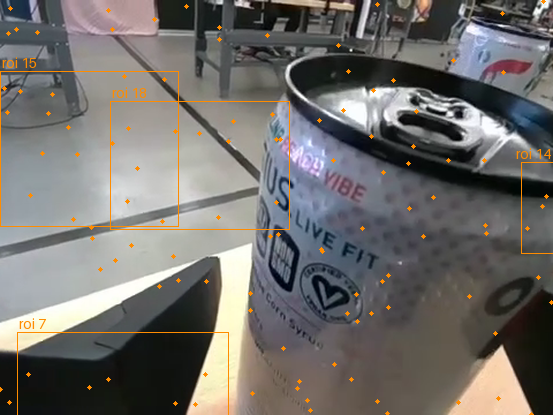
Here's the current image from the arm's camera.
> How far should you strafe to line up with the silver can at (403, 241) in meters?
0.006 metres to the right
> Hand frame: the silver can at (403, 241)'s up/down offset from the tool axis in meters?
0.028 metres up
